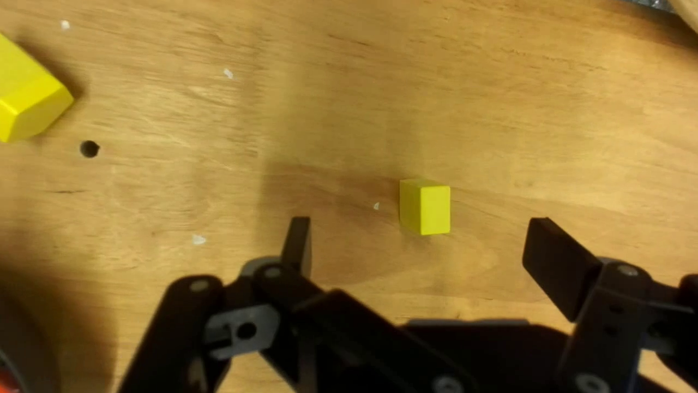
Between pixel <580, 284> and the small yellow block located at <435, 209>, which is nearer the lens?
pixel <580, 284>
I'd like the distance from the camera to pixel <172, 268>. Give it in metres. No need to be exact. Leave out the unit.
0.24
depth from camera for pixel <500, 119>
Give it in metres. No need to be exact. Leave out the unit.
0.27
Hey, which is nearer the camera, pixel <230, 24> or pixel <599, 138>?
pixel <230, 24>
